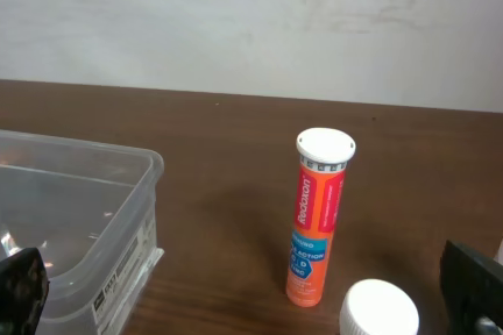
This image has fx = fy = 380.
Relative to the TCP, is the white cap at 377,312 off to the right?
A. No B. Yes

B.

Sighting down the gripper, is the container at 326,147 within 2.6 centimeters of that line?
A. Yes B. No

B.

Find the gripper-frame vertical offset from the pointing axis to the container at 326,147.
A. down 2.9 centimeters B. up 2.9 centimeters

A.

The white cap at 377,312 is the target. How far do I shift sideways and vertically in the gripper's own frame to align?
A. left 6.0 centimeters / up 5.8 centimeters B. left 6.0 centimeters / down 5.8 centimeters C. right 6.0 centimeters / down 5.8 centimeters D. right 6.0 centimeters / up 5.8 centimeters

C.

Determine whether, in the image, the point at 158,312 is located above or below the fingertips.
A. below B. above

A.

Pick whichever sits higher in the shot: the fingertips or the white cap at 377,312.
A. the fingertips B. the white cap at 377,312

A.

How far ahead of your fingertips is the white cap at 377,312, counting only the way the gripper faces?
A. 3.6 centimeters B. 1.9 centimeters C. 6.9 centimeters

A.

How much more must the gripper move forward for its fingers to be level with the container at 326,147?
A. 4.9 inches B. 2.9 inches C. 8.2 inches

A.

